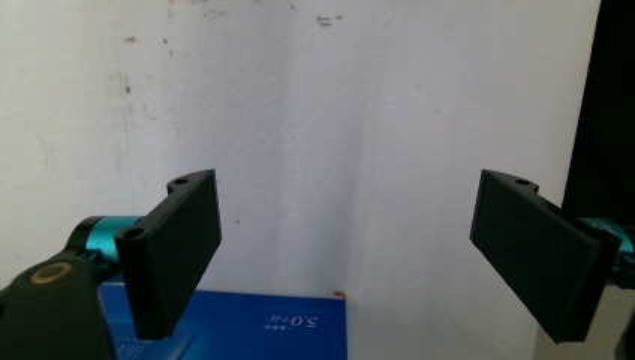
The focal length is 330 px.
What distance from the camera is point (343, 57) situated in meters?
0.20

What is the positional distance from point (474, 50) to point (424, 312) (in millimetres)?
180

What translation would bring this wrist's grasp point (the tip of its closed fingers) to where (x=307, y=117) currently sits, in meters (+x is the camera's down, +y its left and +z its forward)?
(-0.047, 0.016, 0.099)

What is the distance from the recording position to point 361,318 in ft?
0.78

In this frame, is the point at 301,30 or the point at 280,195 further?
the point at 280,195

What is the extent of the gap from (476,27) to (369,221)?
13.8cm

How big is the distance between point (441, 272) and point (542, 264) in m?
0.16

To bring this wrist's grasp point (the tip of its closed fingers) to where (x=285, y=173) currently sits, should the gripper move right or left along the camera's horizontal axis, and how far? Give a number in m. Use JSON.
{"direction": "left", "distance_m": 0.031}

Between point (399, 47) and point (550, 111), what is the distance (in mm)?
104

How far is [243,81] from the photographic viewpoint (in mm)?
209

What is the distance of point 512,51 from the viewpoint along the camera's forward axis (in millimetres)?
197

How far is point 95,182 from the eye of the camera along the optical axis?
228 mm

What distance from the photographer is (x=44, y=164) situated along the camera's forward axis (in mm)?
228

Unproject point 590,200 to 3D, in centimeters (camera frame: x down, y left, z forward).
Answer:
(1.4, -18.3, 21.4)

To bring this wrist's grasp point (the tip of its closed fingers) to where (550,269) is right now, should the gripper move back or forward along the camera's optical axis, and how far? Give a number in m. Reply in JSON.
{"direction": "back", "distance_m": 0.041}

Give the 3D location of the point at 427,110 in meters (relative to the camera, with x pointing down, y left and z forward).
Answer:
(-0.044, -0.071, 0.206)

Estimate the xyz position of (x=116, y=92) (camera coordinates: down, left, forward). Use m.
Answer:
(-0.058, 0.134, 0.215)

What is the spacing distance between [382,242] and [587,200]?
0.456ft

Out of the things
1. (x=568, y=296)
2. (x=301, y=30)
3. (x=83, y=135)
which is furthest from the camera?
(x=83, y=135)

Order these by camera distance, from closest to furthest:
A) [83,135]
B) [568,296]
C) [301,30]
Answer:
[568,296] < [301,30] < [83,135]

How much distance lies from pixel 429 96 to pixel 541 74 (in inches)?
2.72

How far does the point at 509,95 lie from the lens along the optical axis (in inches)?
7.95

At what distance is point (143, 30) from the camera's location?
0.678ft

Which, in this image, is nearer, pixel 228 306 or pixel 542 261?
pixel 542 261

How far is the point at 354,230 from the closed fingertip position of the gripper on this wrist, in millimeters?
116

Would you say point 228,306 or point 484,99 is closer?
point 484,99

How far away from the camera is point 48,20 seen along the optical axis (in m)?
0.21
